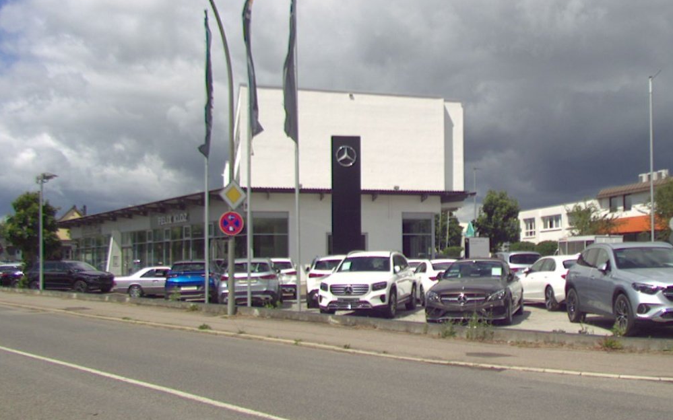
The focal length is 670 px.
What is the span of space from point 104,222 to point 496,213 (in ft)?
109

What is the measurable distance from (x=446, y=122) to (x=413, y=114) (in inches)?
94.0

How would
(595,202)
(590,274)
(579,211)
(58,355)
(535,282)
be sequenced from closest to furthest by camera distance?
(58,355) → (590,274) → (535,282) → (579,211) → (595,202)

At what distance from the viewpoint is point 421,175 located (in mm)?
40368

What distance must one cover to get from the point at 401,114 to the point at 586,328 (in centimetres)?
2912

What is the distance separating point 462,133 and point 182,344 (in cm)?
3127

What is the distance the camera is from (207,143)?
871 inches

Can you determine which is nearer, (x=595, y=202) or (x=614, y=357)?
(x=614, y=357)

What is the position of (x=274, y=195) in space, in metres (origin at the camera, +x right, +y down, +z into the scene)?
(-3.37, -0.76, 38.80)

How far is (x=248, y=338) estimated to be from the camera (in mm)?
13465

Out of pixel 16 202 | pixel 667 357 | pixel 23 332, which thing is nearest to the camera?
pixel 667 357

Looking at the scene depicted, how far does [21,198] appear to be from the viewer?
122 ft

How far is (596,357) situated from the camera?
31.8ft

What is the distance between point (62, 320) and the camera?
19.6 meters

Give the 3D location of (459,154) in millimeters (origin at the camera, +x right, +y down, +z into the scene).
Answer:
(7656, -3362, 41359)

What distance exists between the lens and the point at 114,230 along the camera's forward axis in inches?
2282

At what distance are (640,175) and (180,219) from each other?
1575 inches

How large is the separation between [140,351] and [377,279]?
618cm

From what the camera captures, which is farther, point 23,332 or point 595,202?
point 595,202

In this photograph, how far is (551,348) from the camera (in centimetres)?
1069

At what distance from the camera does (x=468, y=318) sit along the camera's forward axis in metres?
13.2

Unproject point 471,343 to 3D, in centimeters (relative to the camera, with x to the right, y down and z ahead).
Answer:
(241, 230, 1164)

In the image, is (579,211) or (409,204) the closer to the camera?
(409,204)
